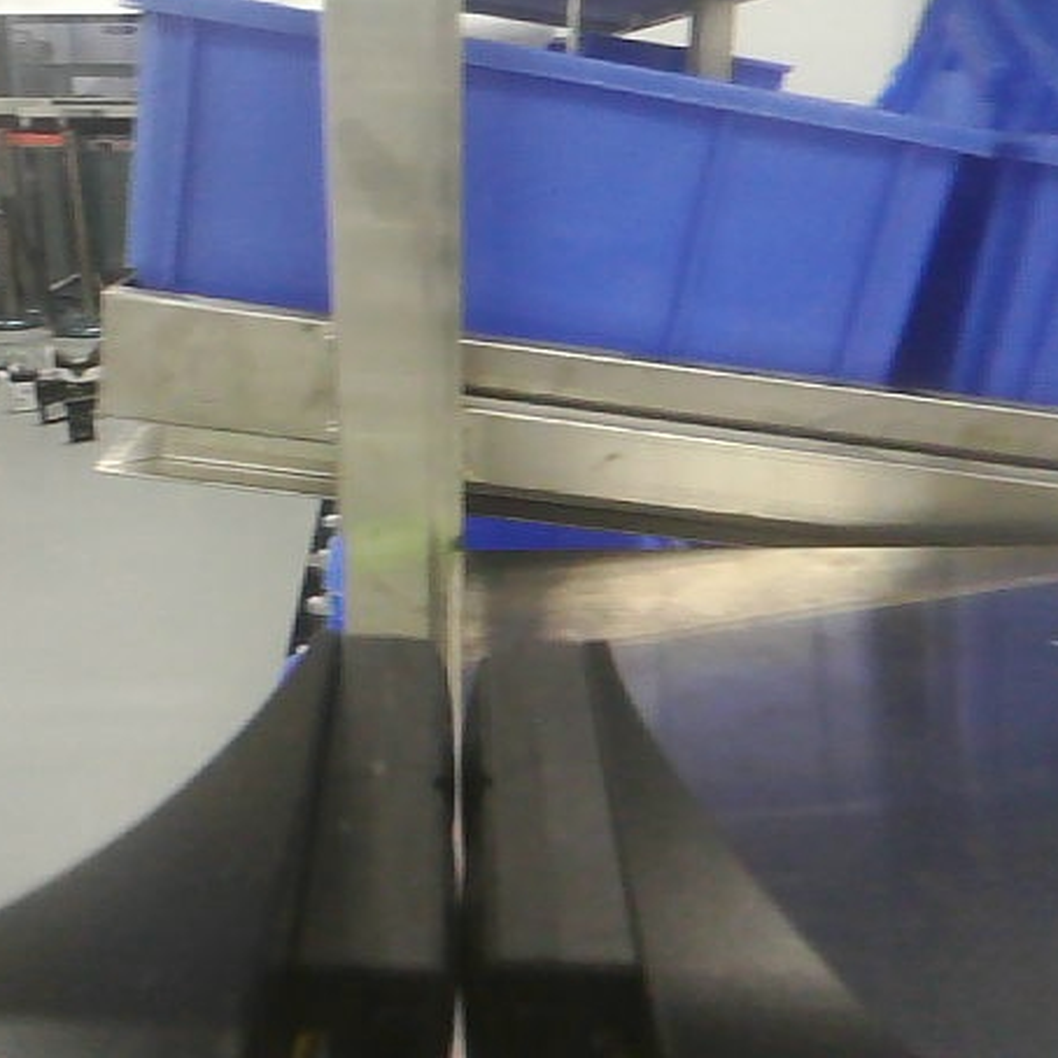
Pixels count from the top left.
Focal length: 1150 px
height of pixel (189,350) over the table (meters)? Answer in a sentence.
Its height is 0.090 m.
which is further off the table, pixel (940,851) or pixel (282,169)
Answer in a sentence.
Pixel (282,169) is higher.
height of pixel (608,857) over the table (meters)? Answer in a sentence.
It's 0.158 m up.
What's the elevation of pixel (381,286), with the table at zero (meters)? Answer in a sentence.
It's 0.133 m up.
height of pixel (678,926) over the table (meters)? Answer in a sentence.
It's 0.159 m up.
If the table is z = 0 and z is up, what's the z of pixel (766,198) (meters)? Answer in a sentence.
Its height is 0.172 m.
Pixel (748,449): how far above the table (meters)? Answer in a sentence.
It's 0.047 m up.
